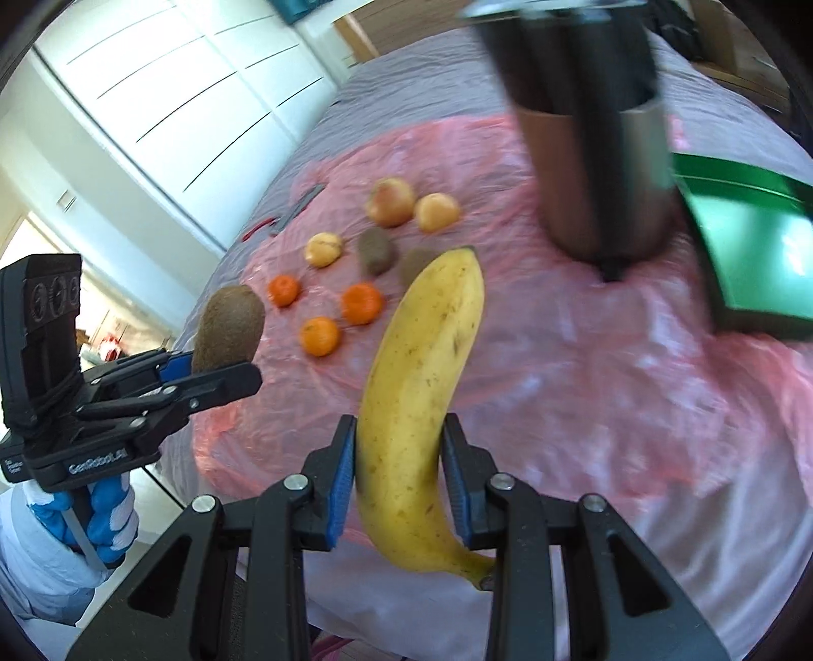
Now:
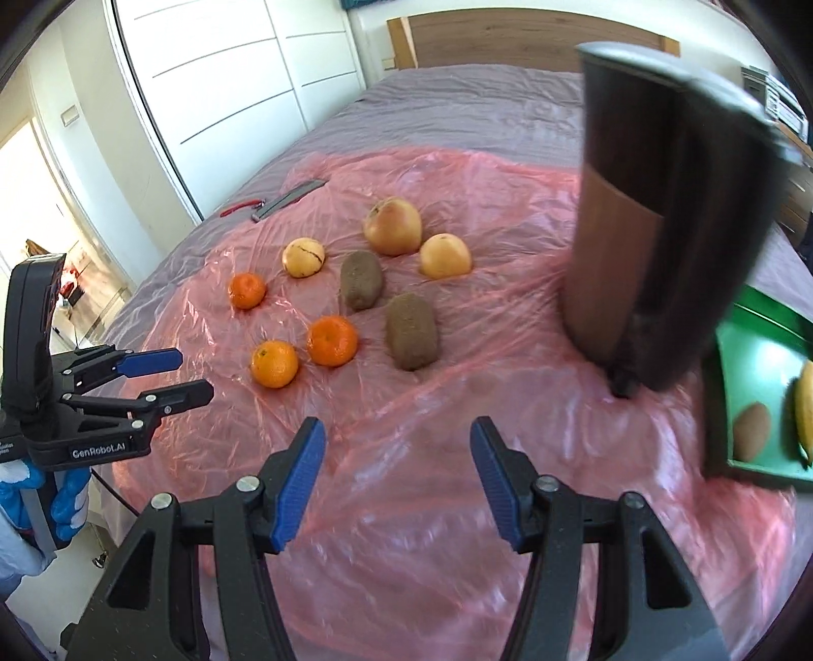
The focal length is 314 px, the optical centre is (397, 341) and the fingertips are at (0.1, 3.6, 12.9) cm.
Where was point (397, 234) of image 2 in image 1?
[394, 206]
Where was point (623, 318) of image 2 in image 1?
[584, 214]
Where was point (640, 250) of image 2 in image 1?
[570, 149]
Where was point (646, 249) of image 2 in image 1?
[573, 147]
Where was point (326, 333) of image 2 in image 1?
[354, 297]
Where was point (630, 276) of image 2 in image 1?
[573, 174]
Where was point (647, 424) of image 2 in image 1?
[636, 296]
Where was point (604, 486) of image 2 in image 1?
[609, 354]
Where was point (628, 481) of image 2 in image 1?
[628, 345]
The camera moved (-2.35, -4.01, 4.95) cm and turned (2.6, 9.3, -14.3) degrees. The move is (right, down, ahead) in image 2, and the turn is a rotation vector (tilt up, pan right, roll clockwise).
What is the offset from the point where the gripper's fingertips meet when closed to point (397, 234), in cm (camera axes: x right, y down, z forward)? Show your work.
Same point in image 1: (394, 206)
Lens distortion: too large to triangulate
Depth by eye: about 33.7 cm
Right of the camera: about 0.0 cm
Down from the camera: about -12.0 cm
Offset = (right, down, depth) - fingertips = (0.0, -12.0, 33.7) - (0.1, 3.6, 12.9) = (-0.1, -15.6, 20.8) cm
Is that point where the fingertips would close? no
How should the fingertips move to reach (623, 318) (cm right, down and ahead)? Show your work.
Same point in image 1: (584, 214)
Lens distortion: significant, but it mostly cancels in the depth
Without the rotation = (584, 214) rotated by (-2.6, -9.3, 14.3) degrees = (540, 279)
Parallax in x = 540 - 623 = -83 px
Pixels from centre = 540 - 397 = 143 px
Depth = (focal length * move right - pixels from centre * move ahead) / parallax = (314 * (-2.35) - 143 * 4.95) / (-83) = (-737.9 - 707.85) / (-83) = -1445.75 / (-83) = 17.4 cm
Right of the camera: about 15.5 cm
Down from the camera: about -1.6 cm
Offset = (right, down, depth) - fingertips = (15.5, -1.6, 17.4) - (0.1, 3.6, 12.9) = (15.4, -5.2, 4.5) cm
Is that point where the fingertips would close? no
